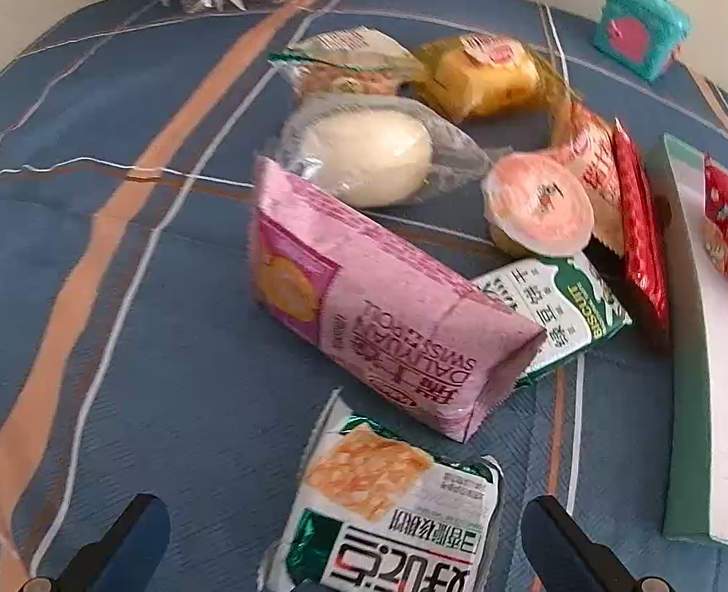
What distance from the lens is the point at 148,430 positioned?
0.141 meters

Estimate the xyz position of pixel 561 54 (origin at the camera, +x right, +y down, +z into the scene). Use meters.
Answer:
(0.162, -0.208, 0.286)

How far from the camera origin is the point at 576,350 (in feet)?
0.463

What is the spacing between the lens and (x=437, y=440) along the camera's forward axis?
0.144 metres

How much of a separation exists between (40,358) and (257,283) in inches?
4.57

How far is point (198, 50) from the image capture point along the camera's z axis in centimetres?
28.1

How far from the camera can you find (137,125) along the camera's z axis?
23.3cm

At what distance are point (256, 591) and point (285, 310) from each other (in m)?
0.097

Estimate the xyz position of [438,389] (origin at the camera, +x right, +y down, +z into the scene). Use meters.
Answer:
(0.021, 0.026, 0.117)

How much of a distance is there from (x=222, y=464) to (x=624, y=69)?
43.8 cm

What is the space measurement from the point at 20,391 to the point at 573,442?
24.2cm

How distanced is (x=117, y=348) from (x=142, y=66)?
0.841 feet

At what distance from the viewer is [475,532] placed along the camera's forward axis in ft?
0.352

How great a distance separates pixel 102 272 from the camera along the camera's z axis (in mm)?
176

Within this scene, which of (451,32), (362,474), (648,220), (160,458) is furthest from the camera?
(451,32)

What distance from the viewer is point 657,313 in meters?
0.143

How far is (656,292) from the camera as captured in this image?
14.5 cm

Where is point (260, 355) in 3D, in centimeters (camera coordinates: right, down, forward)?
(-4.0, 2.2, 15.8)

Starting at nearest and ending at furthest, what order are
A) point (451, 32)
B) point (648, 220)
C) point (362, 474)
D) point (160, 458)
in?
point (362, 474) → point (160, 458) → point (648, 220) → point (451, 32)

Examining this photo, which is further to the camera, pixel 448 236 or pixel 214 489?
pixel 448 236

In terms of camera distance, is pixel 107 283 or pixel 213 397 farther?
pixel 107 283

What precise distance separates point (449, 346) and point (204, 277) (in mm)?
115

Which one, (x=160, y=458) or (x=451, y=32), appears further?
(x=451, y=32)
